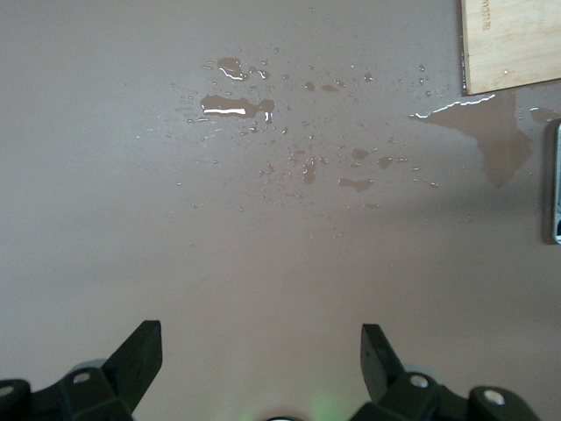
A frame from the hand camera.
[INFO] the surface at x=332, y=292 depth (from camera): 60.4 cm
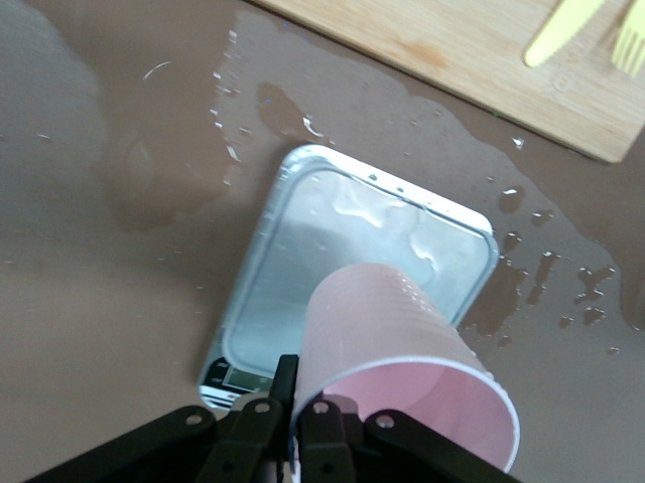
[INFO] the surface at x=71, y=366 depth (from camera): 28.0 cm
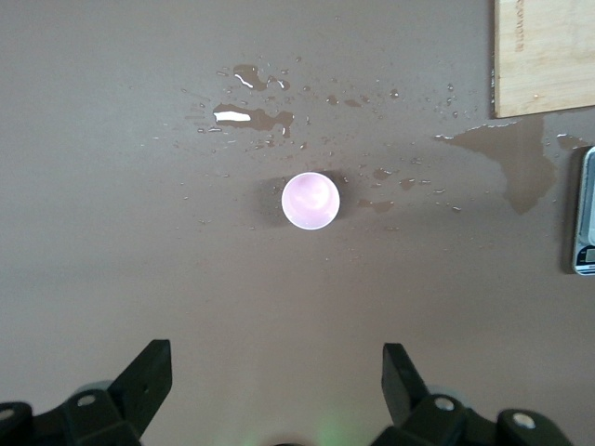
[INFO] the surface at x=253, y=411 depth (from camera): 66.2 cm
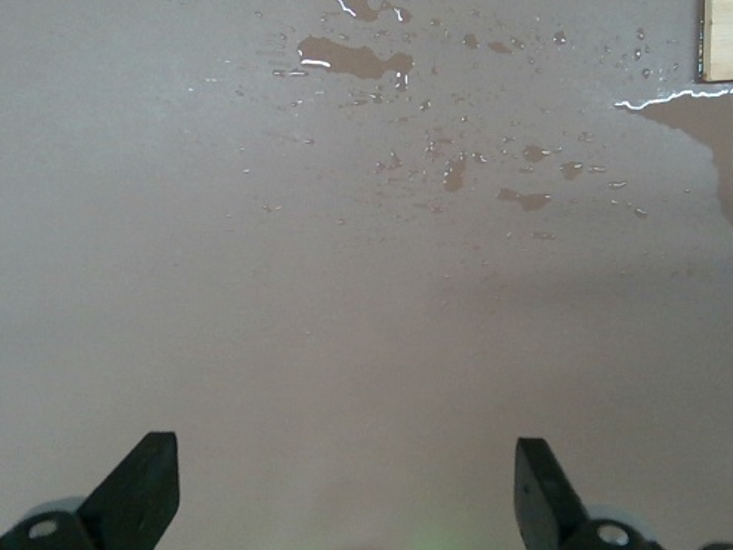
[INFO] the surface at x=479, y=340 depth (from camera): 64.3 cm
